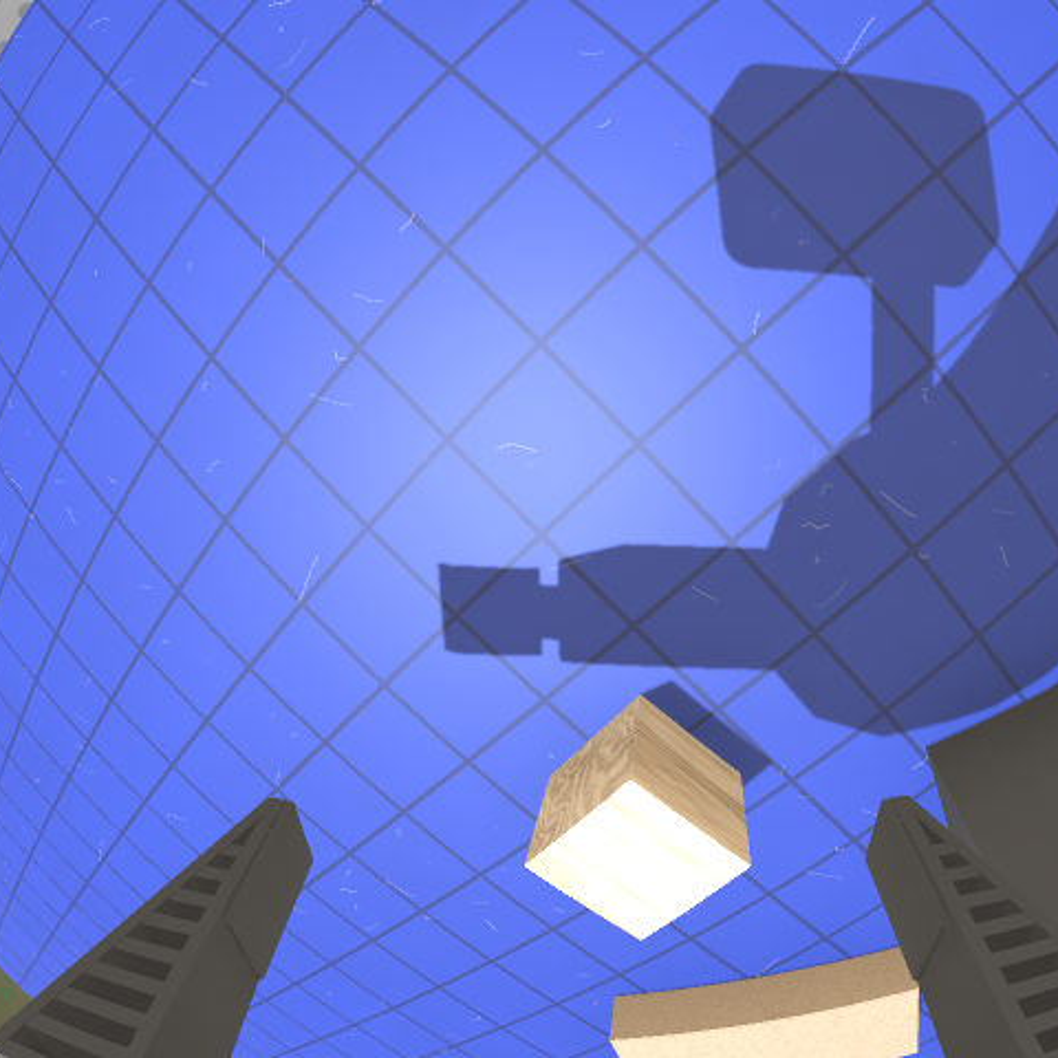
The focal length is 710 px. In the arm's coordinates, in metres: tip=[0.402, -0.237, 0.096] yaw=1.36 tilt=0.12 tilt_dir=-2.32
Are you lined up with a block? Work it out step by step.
Block: at (642, 823)
Going straight down, the gripper lands at: (617, 666)
Gap right in the picture ≈ 0.009 m
Gap up in the picture ≈ -0.022 m
Picture right, in the arm's axes = (cos(yaw), sin(yaw)) = (cos(1.36), sin(1.36)) = (0.209, 0.978)
Picture up, in the arm's axes = (-sin(yaw), cos(yaw)) = (-0.978, 0.209)
Move = gap right · picture right + gap up · picture up = 0.009 · (0.209, 0.978) + (-0.022) · (-0.978, 0.209) = (0.023, 0.004) m
Goal = tip + move = (0.402, -0.237) + (0.023, 0.004) = (0.425, -0.233) m
Length of the move = √(0.023² + 0.004²) = 0.023 m
Lined up (within 0.02 m)? 0.023 ≥ 0.02, so no
